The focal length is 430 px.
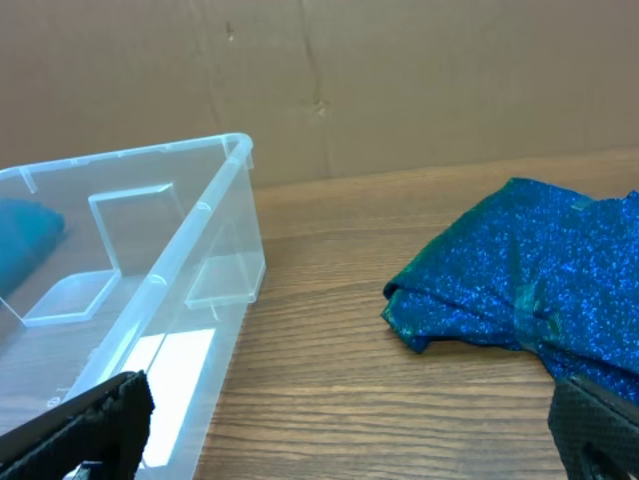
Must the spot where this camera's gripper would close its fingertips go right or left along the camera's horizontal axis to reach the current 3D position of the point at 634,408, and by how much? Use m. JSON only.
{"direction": "right", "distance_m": 0.047}

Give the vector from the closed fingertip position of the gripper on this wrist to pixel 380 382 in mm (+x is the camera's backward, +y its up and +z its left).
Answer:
(-214, -67, -37)

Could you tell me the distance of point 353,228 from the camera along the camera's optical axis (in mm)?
501

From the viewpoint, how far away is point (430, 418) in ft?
0.902

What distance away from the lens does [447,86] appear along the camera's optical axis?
552mm

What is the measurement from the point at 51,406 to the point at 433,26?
0.553 m

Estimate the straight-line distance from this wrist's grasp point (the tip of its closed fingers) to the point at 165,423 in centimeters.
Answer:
18.3

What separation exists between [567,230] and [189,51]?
0.506 metres

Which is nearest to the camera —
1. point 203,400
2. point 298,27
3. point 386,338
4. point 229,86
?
point 203,400

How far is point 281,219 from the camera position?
556mm

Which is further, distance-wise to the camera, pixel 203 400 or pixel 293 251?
pixel 293 251

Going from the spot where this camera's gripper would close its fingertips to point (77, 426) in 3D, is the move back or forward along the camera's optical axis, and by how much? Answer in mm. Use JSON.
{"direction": "back", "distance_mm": 21}

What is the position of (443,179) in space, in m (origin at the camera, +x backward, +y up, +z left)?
(-0.567, 0.081, -0.167)

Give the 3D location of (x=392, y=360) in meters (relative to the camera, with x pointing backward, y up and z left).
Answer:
(-0.322, -0.090, -0.055)

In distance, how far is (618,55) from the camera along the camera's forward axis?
0.502m

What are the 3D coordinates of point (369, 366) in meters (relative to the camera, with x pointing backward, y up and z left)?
(-0.323, -0.094, -0.038)

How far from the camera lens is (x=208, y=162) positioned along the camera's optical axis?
1.403 feet

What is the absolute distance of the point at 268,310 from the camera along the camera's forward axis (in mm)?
403

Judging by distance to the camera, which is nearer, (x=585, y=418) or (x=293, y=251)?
(x=585, y=418)

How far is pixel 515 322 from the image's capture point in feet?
0.963

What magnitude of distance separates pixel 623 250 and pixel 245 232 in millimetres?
312

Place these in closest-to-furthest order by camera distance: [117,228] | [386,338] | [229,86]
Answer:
[386,338] < [117,228] < [229,86]

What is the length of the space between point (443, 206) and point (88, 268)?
0.416 m

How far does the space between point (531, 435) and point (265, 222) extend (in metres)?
0.390

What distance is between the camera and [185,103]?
0.617m

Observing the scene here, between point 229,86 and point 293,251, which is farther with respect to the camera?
point 229,86
